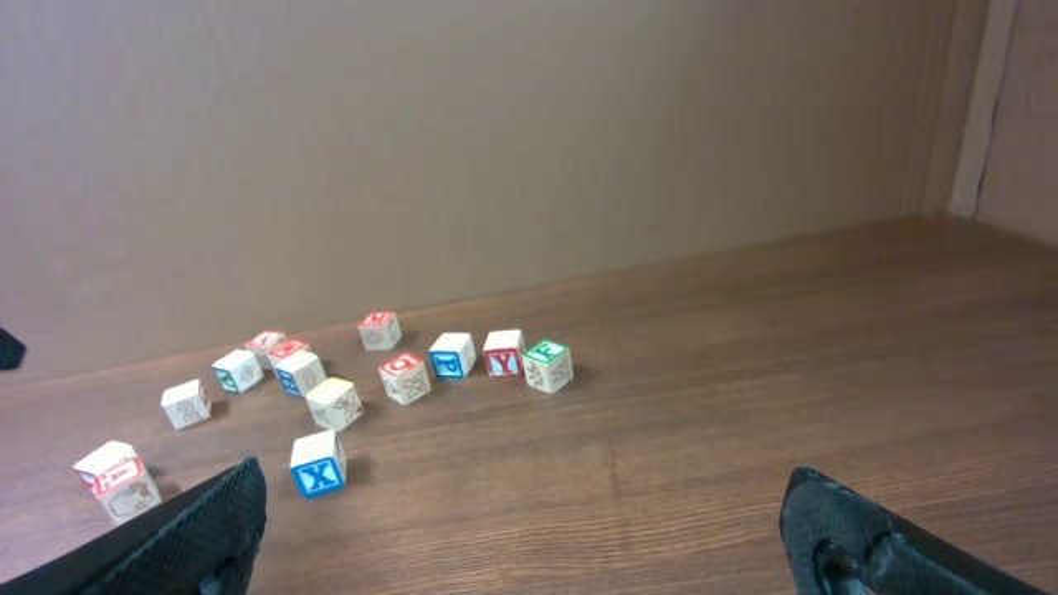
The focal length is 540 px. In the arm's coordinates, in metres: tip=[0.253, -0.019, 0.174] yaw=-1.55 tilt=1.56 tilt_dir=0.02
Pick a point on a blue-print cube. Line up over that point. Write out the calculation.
Blue-print cube: pixel (318, 456)
Where the gripper would land: below the picture
Gap right in the picture ~ -0.170 m
Gap up in the picture ~ 0.213 m
Picture right, in the arm's axes = (cos(yaw), sin(yaw)) = (cos(-1.55), sin(-1.55)) = (0.021, -1.000)
Picture up, in the arm's axes = (-sin(yaw), cos(yaw)) = (1.000, 0.021)
Move = gap right * picture right + gap up * picture up = -0.170 * (0.021, -1.000) + 0.213 * (1.000, 0.021) = (0.209, 0.174) m
New position = tip + move = (0.253, -0.019) + (0.209, 0.174) = (0.462, 0.155) m
Distance to move = sqrt(0.209**2 + 0.174**2) = 0.272 m
Lined up already (within 0.02 m)? 0.272 >= 0.02, so no
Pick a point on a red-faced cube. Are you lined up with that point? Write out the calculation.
Red-faced cube: pixel (505, 344)
Where the gripper would land: below the picture
Gap right in the picture ~ -0.045 m
Gap up in the picture ~ 0.331 m
Picture right, in the arm's axes = (cos(yaw), sin(yaw)) = (cos(-1.55), sin(-1.55)) = (0.021, -1.000)
Picture up, in the arm's axes = (-sin(yaw), cos(yaw)) = (1.000, 0.021)
Move = gap right * picture right + gap up * picture up = -0.045 * (0.021, -1.000) + 0.331 * (1.000, 0.021) = (0.330, 0.052) m
New position = tip + move = (0.253, -0.019) + (0.330, 0.052) = (0.583, 0.033) m
Distance to move = sqrt(0.330**2 + 0.052**2) = 0.334 m
Lined up (within 0.02 m)? 0.334 >= 0.02, so no
